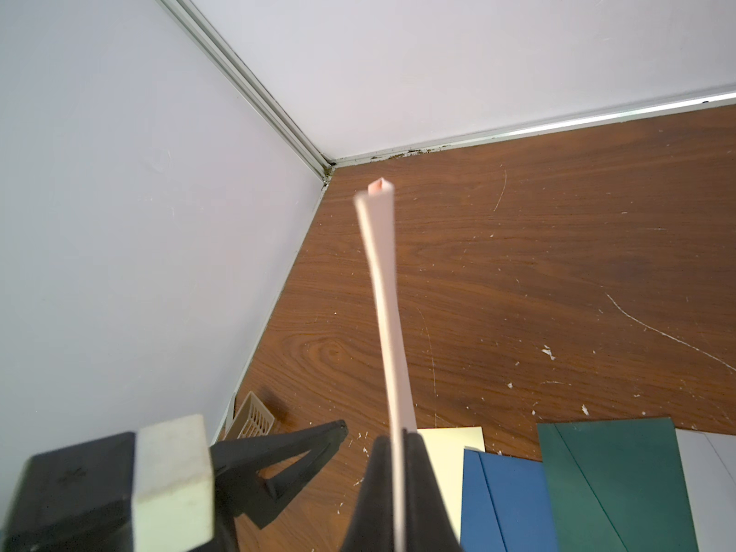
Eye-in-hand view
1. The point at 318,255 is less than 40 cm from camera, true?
no
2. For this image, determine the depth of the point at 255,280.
66.7 cm
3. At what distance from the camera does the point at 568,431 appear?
30.1 cm
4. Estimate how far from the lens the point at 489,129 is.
51.2 cm
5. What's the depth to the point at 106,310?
48.6 cm
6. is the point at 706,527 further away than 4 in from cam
yes
